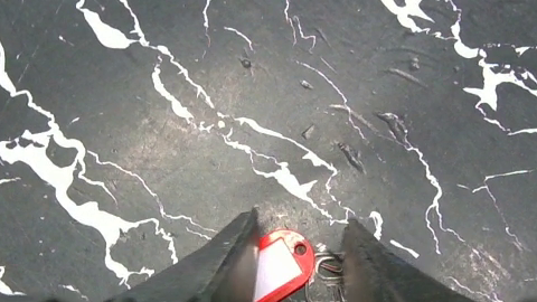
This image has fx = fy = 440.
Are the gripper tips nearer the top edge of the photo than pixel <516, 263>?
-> Yes.
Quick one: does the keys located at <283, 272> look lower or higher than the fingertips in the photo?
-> Lower.
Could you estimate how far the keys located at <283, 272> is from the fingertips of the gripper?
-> 0.7 inches.
